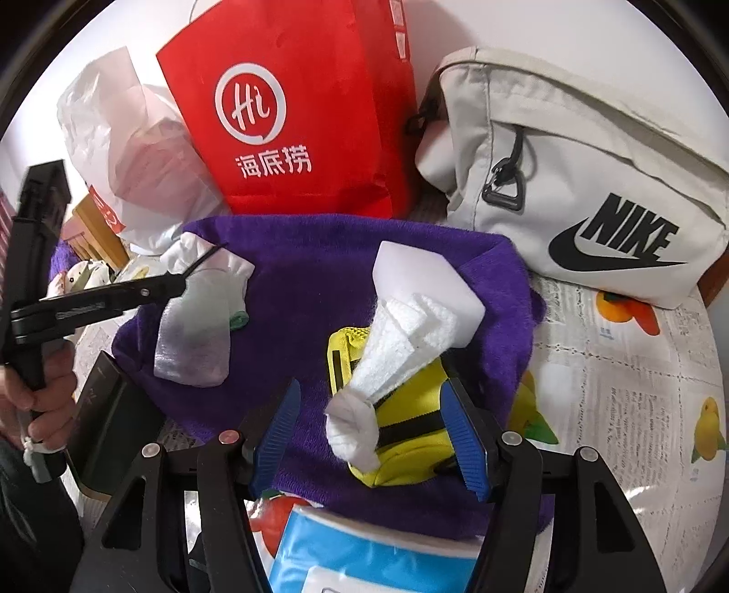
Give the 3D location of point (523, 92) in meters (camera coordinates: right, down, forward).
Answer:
(0.105, -0.149, 0.127)

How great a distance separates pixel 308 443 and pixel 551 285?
0.232 metres

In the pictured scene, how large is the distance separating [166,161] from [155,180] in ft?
0.092

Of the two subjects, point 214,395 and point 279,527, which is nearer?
point 279,527

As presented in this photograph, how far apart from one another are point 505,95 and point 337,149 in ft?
0.460

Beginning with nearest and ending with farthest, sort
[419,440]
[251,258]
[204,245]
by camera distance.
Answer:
1. [419,440]
2. [204,245]
3. [251,258]

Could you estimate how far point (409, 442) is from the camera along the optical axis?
0.410 ft

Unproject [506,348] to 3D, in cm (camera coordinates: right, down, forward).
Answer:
(7.7, 2.1, 14.4)

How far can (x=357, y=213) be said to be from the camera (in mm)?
251

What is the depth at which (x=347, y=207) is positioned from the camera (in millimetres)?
248

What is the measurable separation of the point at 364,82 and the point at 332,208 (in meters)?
0.125

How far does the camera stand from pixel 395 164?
0.223 m

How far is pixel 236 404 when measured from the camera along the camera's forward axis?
0.186 metres

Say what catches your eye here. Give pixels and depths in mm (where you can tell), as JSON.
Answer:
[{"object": "dark box", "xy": [109, 419]}, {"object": "twisted white cloth", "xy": [387, 365], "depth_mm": 127}, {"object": "purple towel", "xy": [318, 273], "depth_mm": 252}, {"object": "white foam block", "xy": [423, 283], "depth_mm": 149}, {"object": "blue tissue pack", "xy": [364, 556]}, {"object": "fruit-print tablecloth", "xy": [638, 388]}]

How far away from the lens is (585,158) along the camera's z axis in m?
0.127

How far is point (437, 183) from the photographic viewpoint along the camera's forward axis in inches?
8.80

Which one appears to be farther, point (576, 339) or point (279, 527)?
point (576, 339)

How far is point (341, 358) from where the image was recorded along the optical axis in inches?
7.03
